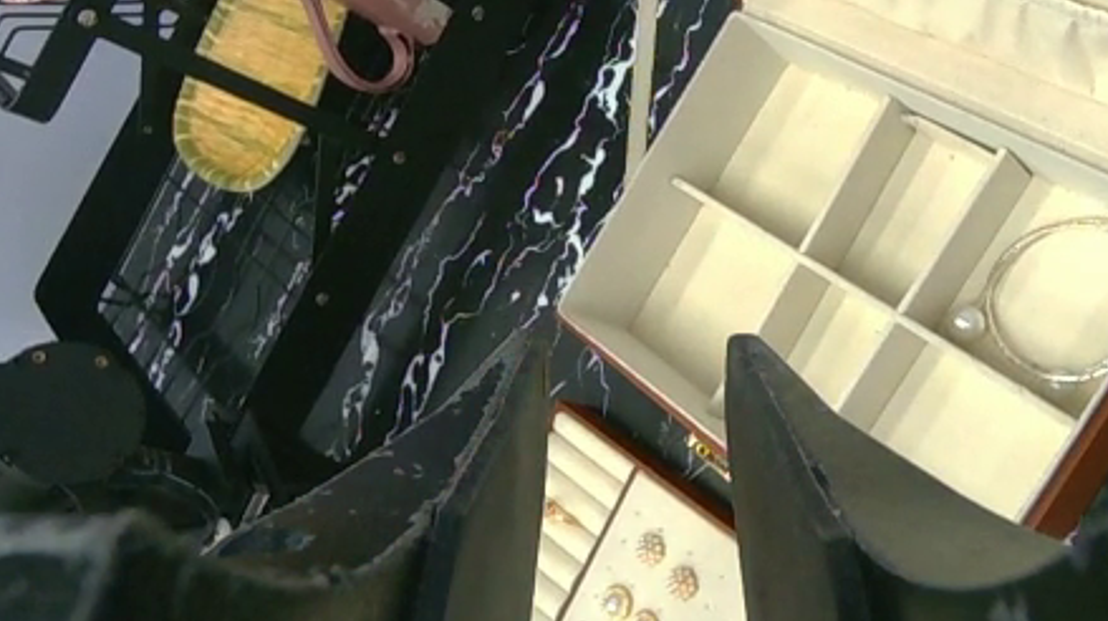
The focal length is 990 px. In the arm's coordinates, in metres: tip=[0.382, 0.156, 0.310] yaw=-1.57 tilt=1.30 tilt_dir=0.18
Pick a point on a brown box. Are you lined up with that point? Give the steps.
Brown box: at (980, 54)
Spot straight below the gripper: (1058, 506)
Gap right in the image ≈ 0.011 m (as if seen from straight overhead; perspective puts the point's pixel left of the landing spot)
Gap up in the image ≈ 0.163 m
Image right, in the arm's axes = (cos(yaw), sin(yaw)) = (cos(-1.57), sin(-1.57)) = (0.001, -1.000)
Image up, in the arm's axes = (-sin(yaw), cos(yaw)) = (1.000, 0.001)
Move = gap right · image right + gap up · image up = 0.011 · (0.001, -1.000) + 0.163 · (1.000, 0.001) = (0.163, -0.011) m
Goal = tip + move = (0.382, 0.156) + (0.163, -0.011) = (0.545, 0.145) m
Length of the move = √(0.163² + (-0.011)²) = 0.163 m
Lined up (within 0.02 m)? 0.163 ≥ 0.02, so no
